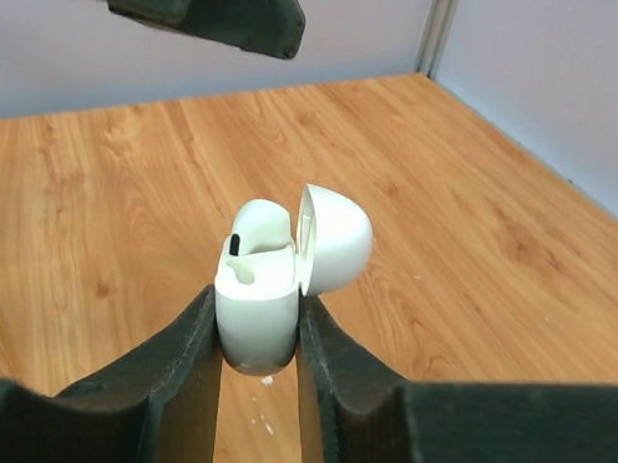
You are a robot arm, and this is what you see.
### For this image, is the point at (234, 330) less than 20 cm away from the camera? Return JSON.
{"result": true}

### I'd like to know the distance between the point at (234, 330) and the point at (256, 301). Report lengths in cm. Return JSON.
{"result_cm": 1.0}

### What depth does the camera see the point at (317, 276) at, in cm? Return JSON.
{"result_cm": 11.2}

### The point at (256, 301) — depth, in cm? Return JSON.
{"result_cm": 10.9}

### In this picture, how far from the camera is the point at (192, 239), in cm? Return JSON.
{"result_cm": 49.6}

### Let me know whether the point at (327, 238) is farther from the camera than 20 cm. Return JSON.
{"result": false}

